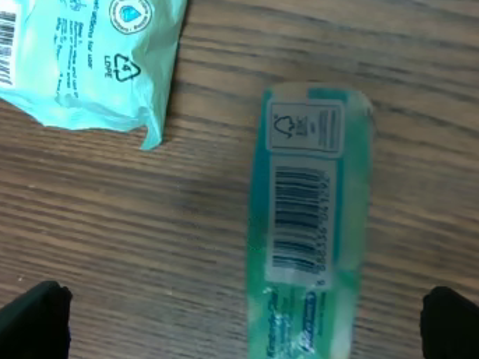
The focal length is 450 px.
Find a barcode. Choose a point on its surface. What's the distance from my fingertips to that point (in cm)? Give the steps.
Where the fingertips would meet: pixel (256, 308), depth ≈ 9.5 cm
Barcode: pixel (299, 247), depth ≈ 11.0 cm
Ahead = object depth − fingertip depth = 11.0 − 9.5 = 1.5 cm
Right of the fingertips ≈ 1.0 cm
Down from the fingertips ≈ -0.9 cm
Total distance = √(ahead² + right² + down²) = √(1.5² + 1.0² + (-0.9)²) = 2.0 cm
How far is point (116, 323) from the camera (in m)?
0.172
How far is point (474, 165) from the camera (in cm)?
15.1
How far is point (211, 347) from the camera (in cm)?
16.8
